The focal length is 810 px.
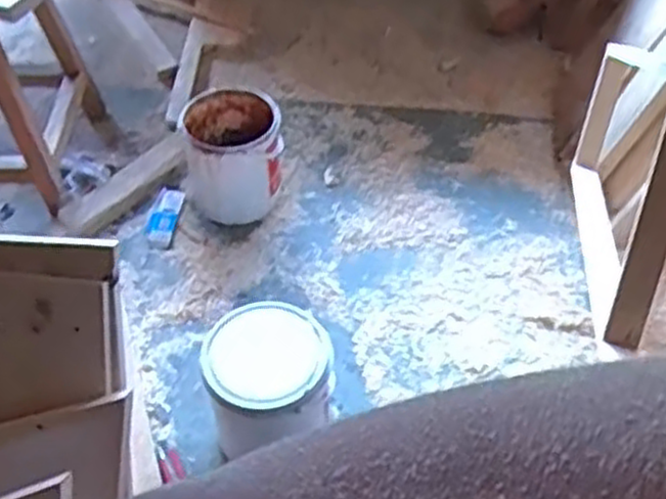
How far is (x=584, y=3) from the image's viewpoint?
188.7cm

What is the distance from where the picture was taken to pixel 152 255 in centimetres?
153.7

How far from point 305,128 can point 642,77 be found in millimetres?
679

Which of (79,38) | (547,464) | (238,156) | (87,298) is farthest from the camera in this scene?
(79,38)

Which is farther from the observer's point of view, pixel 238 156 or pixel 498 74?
pixel 498 74

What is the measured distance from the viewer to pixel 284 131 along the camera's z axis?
1708mm

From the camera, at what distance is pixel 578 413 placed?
16.5 centimetres

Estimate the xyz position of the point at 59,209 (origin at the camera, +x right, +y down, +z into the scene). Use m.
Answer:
(-0.521, -0.077, 1.530)

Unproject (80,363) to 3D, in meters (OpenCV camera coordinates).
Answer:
(-0.347, 0.157, 1.103)

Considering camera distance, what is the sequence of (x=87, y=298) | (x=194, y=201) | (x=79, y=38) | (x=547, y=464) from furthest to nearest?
1. (x=79, y=38)
2. (x=194, y=201)
3. (x=87, y=298)
4. (x=547, y=464)

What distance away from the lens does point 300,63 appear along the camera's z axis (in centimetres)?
185.2

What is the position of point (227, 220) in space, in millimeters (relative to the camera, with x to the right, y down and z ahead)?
(-199, -55, 1523)

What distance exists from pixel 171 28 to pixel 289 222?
2.108 ft

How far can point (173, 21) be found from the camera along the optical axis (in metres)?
1.912

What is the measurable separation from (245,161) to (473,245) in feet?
1.495

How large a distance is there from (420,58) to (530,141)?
35.3cm

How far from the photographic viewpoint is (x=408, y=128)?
68.81 inches

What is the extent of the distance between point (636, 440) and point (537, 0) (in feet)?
6.413

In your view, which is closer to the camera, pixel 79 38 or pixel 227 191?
pixel 227 191

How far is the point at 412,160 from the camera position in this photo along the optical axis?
1690 mm

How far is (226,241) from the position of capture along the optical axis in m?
1.539

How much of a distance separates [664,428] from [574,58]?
5.942ft

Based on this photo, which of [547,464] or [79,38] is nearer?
[547,464]
